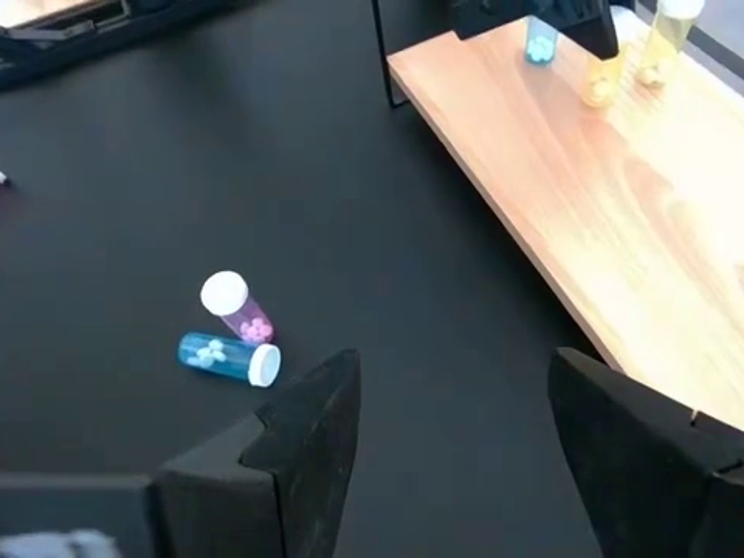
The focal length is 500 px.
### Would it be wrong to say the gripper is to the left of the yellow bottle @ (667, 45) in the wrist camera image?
No.

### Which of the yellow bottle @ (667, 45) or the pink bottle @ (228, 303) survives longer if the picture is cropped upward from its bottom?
The yellow bottle.

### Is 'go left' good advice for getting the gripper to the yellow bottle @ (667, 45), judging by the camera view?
No.

